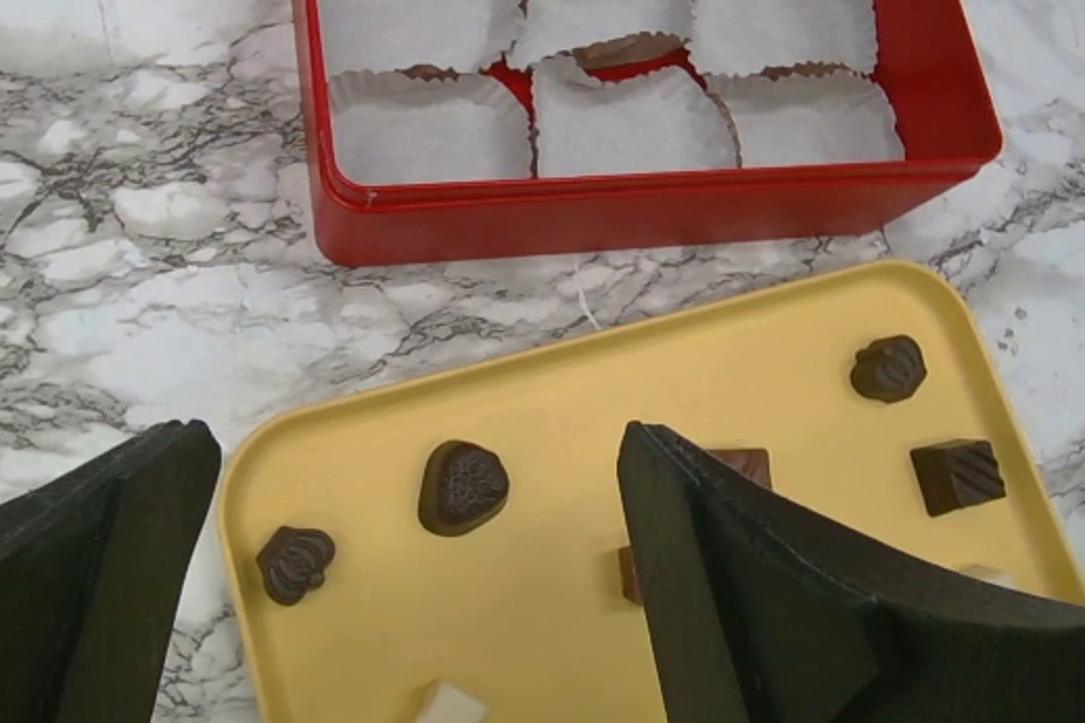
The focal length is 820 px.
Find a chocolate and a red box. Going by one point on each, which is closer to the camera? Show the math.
Chocolate: at (467, 485), depth ≈ 27.6 cm
Red box: at (931, 78), depth ≈ 32.5 cm
Compare the depths: 27.6 < 32.5
Closer: chocolate
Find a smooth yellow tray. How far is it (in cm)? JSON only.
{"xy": [509, 611], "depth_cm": 28.3}
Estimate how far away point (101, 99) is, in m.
0.30
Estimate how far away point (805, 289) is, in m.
0.33
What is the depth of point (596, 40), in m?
0.34
